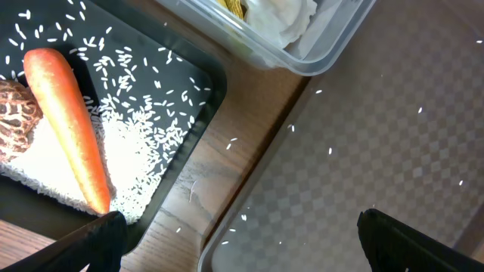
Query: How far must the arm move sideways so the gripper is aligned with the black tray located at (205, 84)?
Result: Left by 4 centimetres.
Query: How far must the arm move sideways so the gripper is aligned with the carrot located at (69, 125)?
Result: Left by 14 centimetres.
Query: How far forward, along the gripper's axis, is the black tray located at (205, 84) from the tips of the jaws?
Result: About 16 centimetres.
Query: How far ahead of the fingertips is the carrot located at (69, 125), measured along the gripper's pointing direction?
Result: About 11 centimetres.
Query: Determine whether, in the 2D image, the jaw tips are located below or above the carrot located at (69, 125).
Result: Below.
